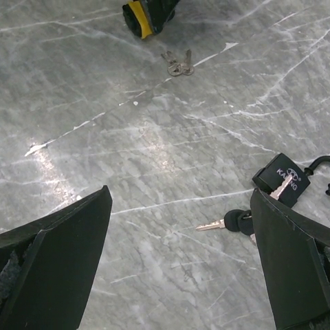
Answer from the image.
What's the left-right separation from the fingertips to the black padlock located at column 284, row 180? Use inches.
Right by 4.6 inches.

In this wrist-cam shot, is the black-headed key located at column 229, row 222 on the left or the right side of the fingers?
Right.

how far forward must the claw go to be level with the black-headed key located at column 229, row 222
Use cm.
About 7.3 centimeters.

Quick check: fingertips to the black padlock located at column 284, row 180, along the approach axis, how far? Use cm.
About 10.9 centimeters.

